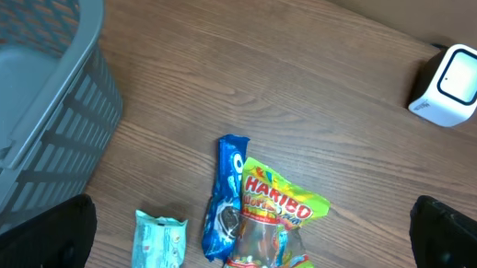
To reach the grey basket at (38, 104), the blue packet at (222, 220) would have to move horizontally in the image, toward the left.
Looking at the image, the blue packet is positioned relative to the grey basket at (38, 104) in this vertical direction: down.
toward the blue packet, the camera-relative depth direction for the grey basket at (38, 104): farther
